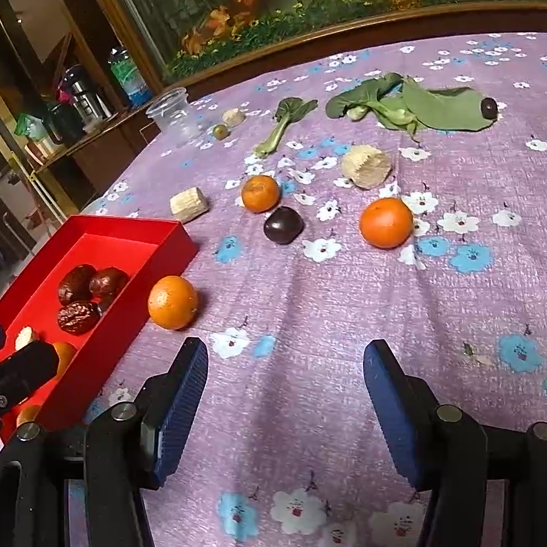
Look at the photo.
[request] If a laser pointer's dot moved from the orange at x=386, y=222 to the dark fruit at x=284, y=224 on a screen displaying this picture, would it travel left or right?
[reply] left
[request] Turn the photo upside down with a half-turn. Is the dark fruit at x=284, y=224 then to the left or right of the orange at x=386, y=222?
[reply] right
